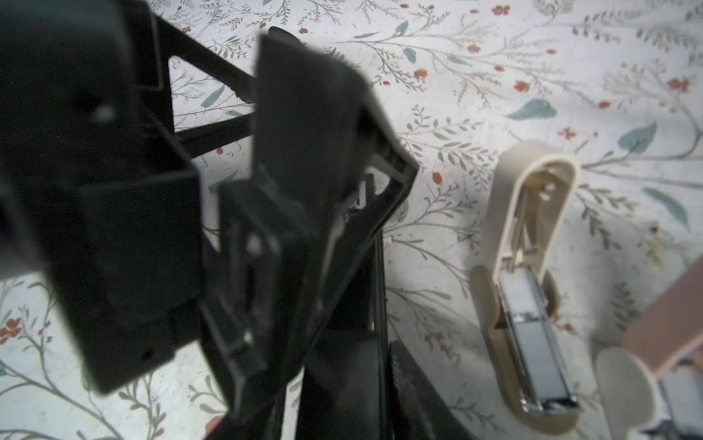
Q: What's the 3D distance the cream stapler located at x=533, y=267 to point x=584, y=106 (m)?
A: It comes to 0.142 meters.
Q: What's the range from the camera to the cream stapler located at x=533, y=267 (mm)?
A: 113 millimeters from the camera.
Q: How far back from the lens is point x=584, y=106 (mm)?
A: 175 millimeters, roughly.
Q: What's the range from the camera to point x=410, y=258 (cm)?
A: I'd say 14.8 centimeters.
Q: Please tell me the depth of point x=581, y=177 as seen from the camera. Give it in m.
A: It's about 0.154 meters away.
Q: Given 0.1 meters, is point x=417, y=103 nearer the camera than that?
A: no
